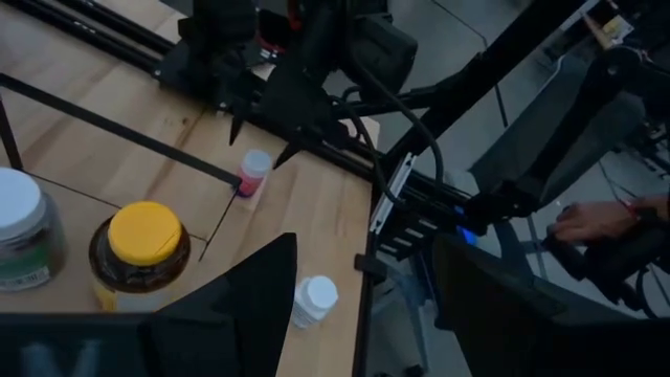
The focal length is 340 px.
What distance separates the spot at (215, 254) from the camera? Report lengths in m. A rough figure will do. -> about 0.44 m
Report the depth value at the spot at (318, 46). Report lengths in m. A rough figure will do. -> about 0.33 m
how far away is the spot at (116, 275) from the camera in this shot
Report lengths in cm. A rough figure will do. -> about 25 cm
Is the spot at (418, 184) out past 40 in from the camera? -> no
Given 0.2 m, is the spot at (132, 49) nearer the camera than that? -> no
